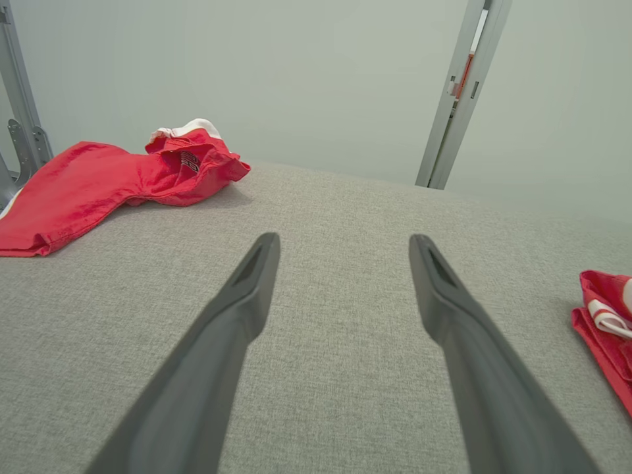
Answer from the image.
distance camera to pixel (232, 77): 72 centimeters
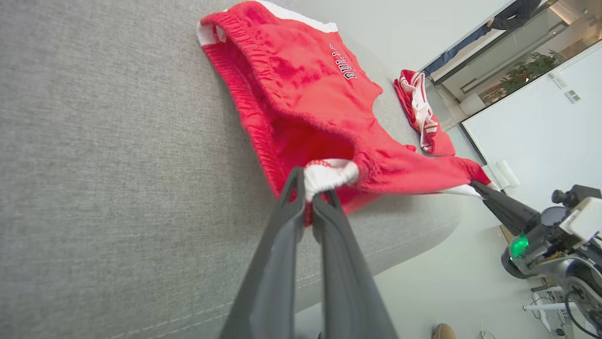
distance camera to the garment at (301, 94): 22 centimeters
